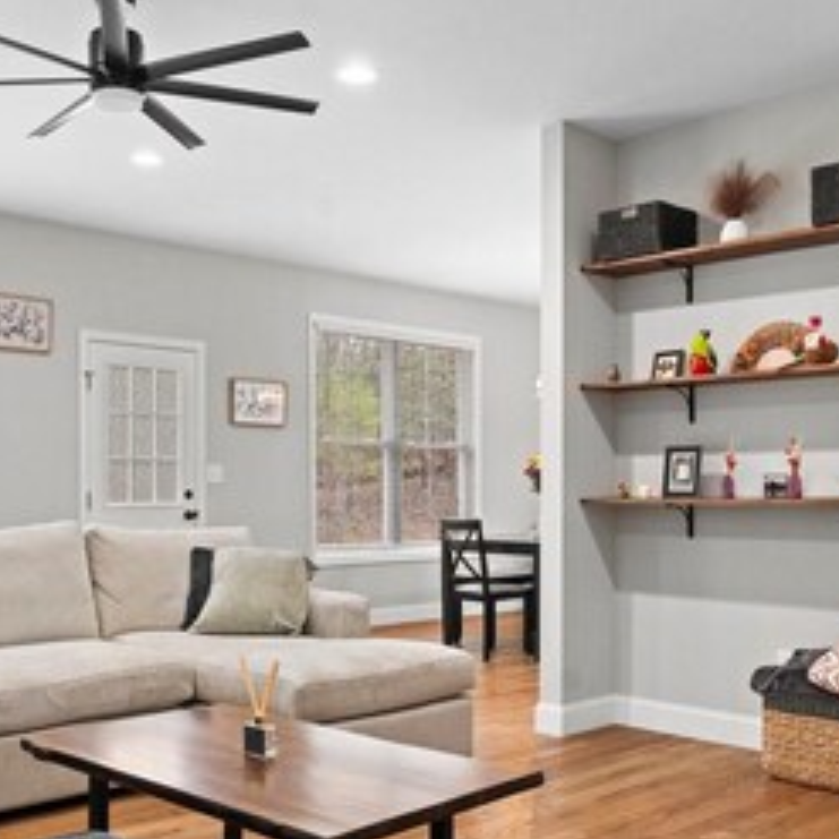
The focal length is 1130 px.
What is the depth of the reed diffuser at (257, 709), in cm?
283.0
